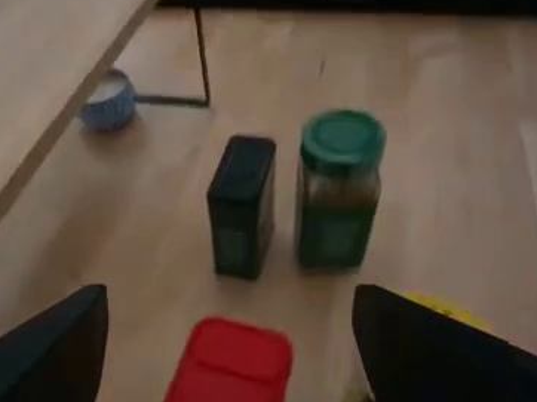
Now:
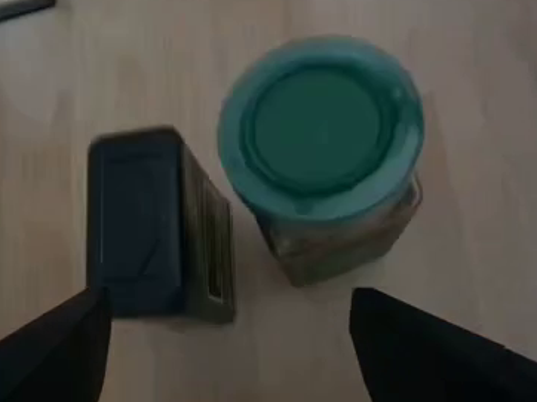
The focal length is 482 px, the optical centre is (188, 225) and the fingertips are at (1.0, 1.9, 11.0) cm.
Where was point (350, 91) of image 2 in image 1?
[360, 124]
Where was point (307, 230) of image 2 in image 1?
[330, 175]
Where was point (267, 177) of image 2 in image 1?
[319, 143]
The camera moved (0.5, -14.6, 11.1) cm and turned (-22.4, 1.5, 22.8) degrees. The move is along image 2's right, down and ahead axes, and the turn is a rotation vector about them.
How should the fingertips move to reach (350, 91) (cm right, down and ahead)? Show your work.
Same point in image 1: (360, 124)
Lens distortion: small
Without the rotation = (360, 124) rotated by (22.4, -1.5, -22.8) degrees = (276, -171)
Disparity in y = -171 - 91 = -262 px
Pixels from centre = -171 - 225 = -396 px
Depth = (focal length * move down - pixels from centre * move ahead) / disparity = (482 * (-14.6) - (-396) * 11.1) / (-262) = (-7037.2 - (-4395.6)) / (-262) = -2641.6 / (-262) = 10.1 cm
Right of the camera = (x - centre x) * depth / focal length = (350 - 188) * 10.1 / 482 = 3.4 cm
Down from the camera = (y - centre y) * depth / focal length = (91 - 225) * 10.1 / 482 = -2.8 cm
From the fingertips = (right, down, depth) - fingertips = (3.4, -2.8, 10.1) - (1.0, 1.9, 11.0) = (2.4, -4.7, -0.9) cm
Would the fingertips close on that exact spot? no
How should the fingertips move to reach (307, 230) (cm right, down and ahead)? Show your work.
Same point in image 1: (330, 175)
Lens distortion: small
Without the rotation = (330, 175) rotated by (22.4, -1.5, -22.8) degrees = (261, -88)
Disparity in y = -88 - 230 = -318 px
Pixels from centre = -88 - 225 = -313 px
Depth = (focal length * move down - pixels from centre * move ahead) / disparity = (482 * (-14.6) - (-313) * 11.1) / (-318) = (-7037.2 - (-3474.3)) / (-318) = -3562.9 / (-318) = 11.2 cm
Right of the camera = (x - centre x) * depth / focal length = (307 - 188) * 11.2 / 482 = 2.8 cm
Down from the camera = (y - centre y) * depth / focal length = (230 - 225) * 11.2 / 482 = 0.1 cm
From the fingertips = (right, down, depth) - fingertips = (2.8, 0.1, 11.2) - (1.0, 1.9, 11.0) = (1.8, -1.8, 0.2) cm
Would the fingertips close on that exact spot? maybe
